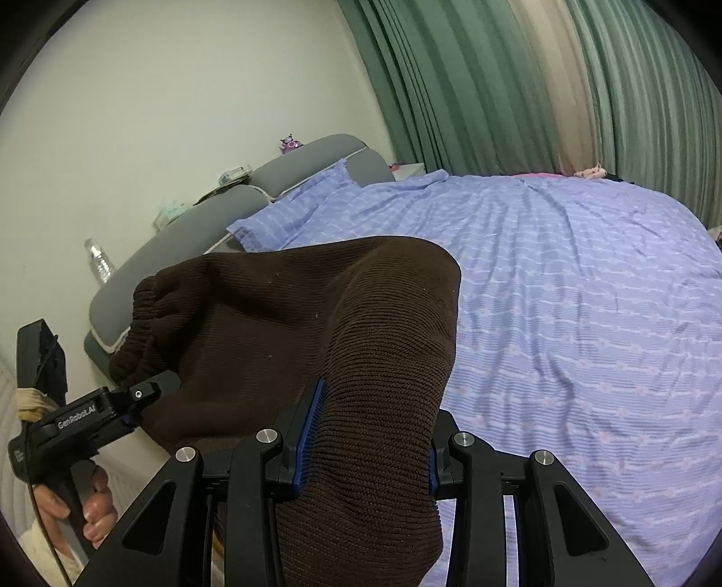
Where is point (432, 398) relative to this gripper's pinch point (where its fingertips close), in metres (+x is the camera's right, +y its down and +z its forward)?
(0.022, -0.006, -0.039)

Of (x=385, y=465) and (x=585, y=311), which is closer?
(x=385, y=465)

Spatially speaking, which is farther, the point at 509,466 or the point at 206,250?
the point at 206,250

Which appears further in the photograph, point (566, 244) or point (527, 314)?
point (566, 244)

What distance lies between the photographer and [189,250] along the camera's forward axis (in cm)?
83.4

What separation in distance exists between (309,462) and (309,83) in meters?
2.126

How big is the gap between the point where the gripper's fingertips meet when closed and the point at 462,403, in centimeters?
38.1

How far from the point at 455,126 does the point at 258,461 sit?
237.9cm

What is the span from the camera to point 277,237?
0.982 meters

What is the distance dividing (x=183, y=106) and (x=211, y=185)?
487 millimetres

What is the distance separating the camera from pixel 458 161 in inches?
77.26

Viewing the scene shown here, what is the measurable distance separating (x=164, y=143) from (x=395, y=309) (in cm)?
141.7

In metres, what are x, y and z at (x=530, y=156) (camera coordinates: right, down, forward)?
(1.276, -1.177, 1.618)

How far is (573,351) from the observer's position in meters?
0.416

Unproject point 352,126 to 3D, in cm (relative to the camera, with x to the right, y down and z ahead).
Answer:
(-9.8, -142.7, 184.0)

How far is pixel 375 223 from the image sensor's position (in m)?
0.930

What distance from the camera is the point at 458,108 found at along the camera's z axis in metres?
1.641

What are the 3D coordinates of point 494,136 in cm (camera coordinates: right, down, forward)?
(99.9, -133.4, 167.1)

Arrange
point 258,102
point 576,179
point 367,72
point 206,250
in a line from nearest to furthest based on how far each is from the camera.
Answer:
point 206,250 → point 576,179 → point 258,102 → point 367,72

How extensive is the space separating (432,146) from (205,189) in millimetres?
1753

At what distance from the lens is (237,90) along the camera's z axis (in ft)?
3.485

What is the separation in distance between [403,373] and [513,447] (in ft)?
1.276

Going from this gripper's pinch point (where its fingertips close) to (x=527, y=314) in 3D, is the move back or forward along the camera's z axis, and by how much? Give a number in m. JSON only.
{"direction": "forward", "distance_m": 0.391}

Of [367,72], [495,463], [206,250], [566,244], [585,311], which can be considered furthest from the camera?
[367,72]

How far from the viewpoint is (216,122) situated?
1.036 metres

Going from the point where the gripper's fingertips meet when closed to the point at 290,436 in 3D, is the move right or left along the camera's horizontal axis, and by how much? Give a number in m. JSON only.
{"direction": "left", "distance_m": 0.023}

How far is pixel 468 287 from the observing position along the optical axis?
645mm
